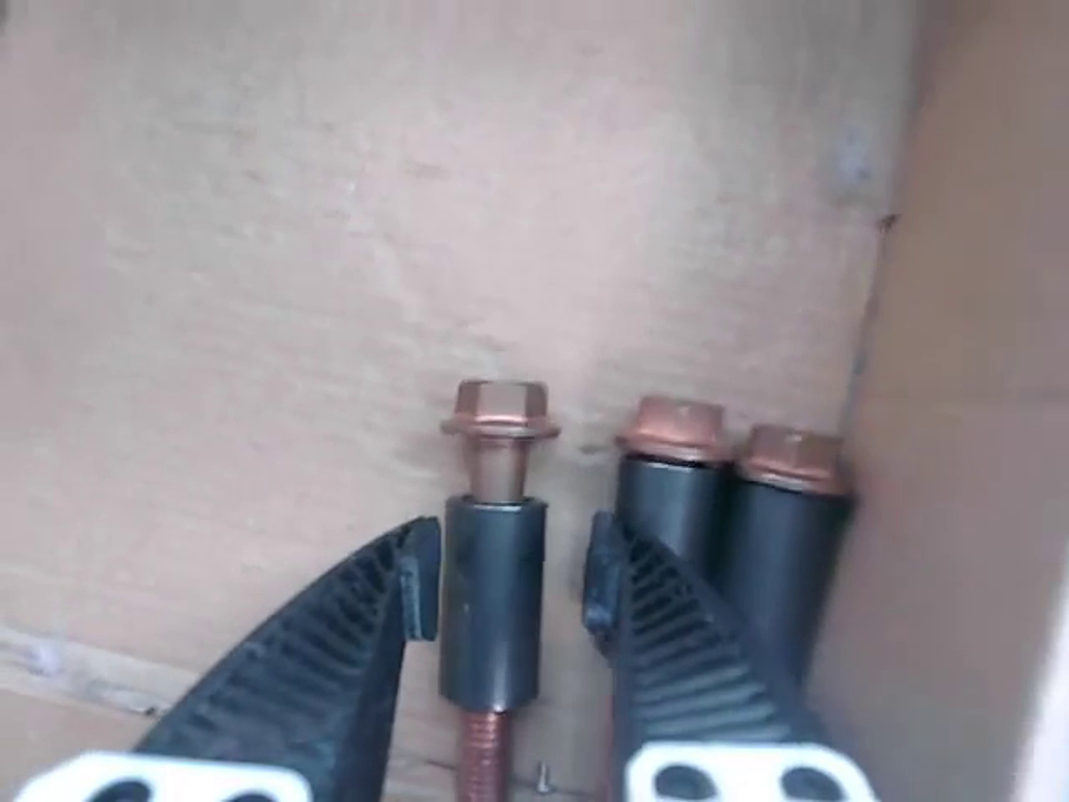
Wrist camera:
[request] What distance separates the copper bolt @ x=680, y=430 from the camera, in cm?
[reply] 13.3 cm.
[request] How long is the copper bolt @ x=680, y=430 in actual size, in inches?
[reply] 0.7 in.
